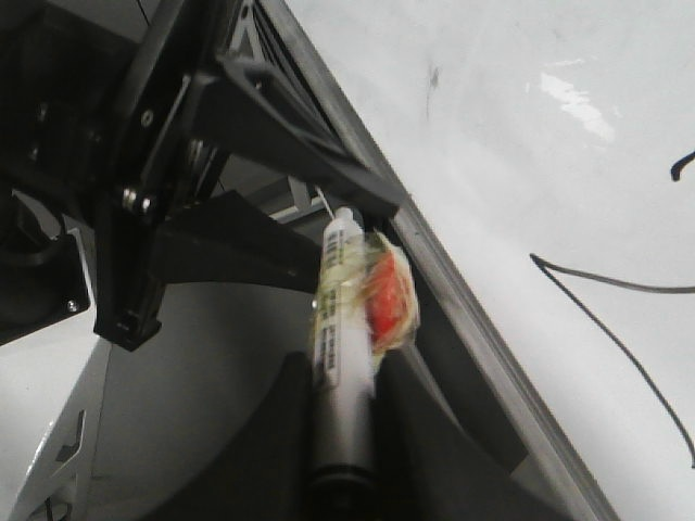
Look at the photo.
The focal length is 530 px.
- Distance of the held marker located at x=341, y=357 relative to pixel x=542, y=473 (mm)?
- 178 mm
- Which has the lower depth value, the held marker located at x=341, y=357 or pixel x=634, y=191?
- the held marker located at x=341, y=357
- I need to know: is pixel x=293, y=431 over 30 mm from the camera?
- yes
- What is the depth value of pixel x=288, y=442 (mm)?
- 78 mm
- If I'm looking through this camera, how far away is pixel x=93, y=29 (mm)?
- 161 mm
